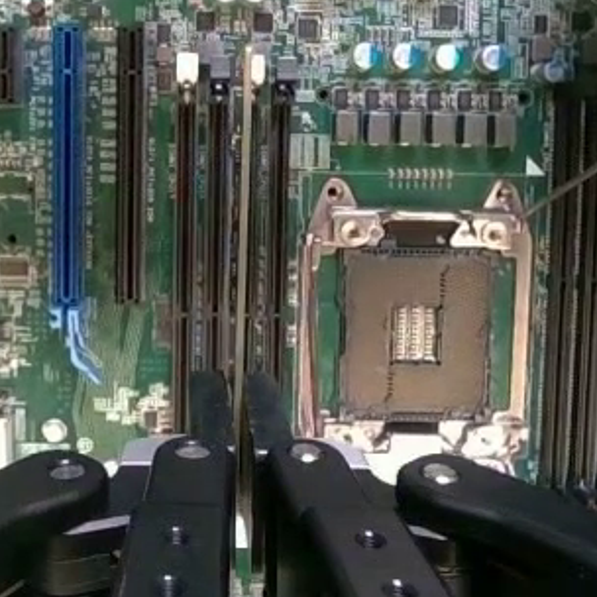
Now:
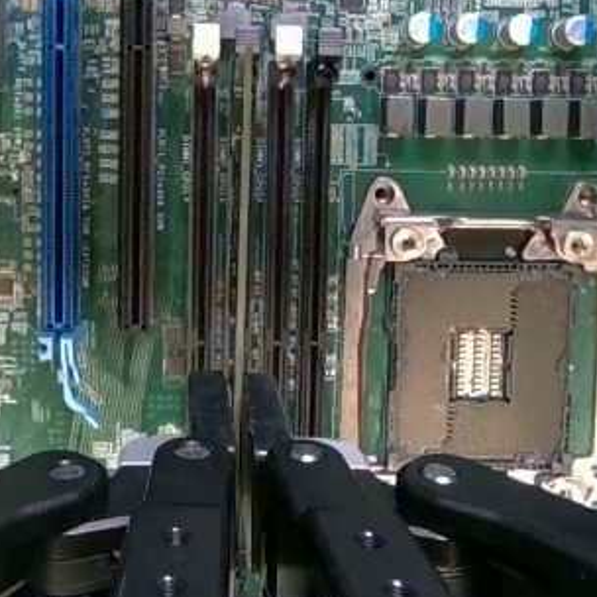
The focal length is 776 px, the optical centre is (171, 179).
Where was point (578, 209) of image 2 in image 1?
[496, 204]
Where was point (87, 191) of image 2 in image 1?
[90, 189]
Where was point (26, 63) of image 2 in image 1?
[39, 84]
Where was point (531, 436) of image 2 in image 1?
[458, 393]
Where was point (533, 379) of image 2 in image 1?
[459, 346]
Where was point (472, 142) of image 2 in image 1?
[408, 149]
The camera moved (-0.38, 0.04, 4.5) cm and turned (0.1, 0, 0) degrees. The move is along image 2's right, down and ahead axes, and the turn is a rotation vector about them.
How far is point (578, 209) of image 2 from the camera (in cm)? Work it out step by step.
Match in image 1: (496, 204)
Lens distortion: small
Corrected for the turn = (496, 204) rotated by (-0.1, 0, 0) degrees = (496, 205)
Parallax in x = 496 − 578 = -82 px
Pixels from centre = 496 − 171 = 325 px
Depth = (focal length × move right − pixels from centre × move ahead) / parallax = (776 × (-0.38) − 325 × 4.5) / (-82) = (-294.88 − 1462.5) / (-82) = -1757.38 / (-82) = 21.4 cm
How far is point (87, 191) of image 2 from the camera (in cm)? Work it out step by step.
Match in image 1: (90, 189)
Lens distortion: small
Corrected for the turn = (90, 189) rotated by (-0.1, 0, 0) degrees = (90, 190)
Parallax in x = 90 − 87 = 3 px, too small to triangulate
Depth ≈ 21.5 cm
